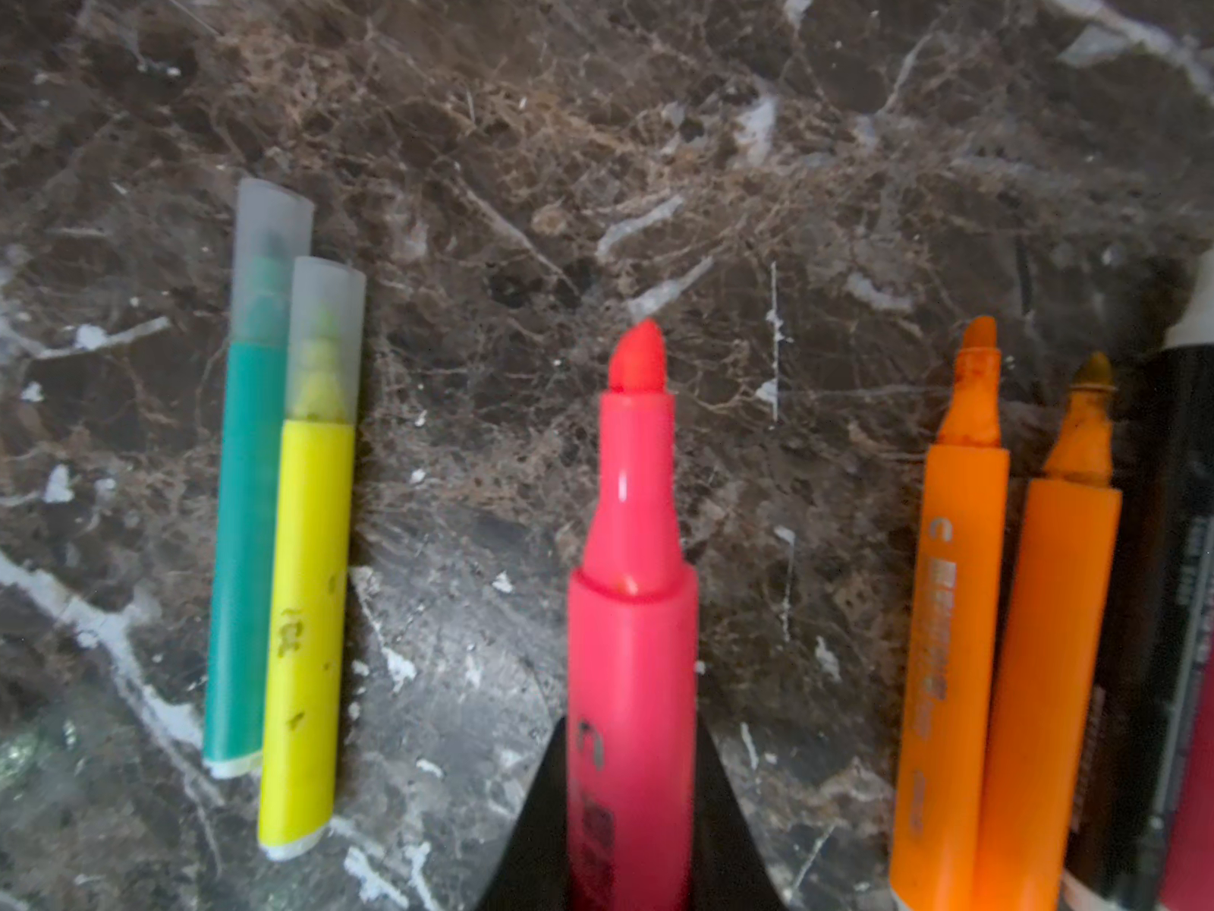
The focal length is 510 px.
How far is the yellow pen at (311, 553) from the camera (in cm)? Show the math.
Real span ≈ 13.1 cm
Opposite edges: (293, 857), (329, 261)
Span in the image = sqrt((329 - 293)^2 + (857 - 261)^2) = 597 px
Depth = focal length * real span / span in the image = 510 * 13.1 / 597 = 11.2 cm
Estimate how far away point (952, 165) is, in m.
0.116
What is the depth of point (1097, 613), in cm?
10.3
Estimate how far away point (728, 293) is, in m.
0.122
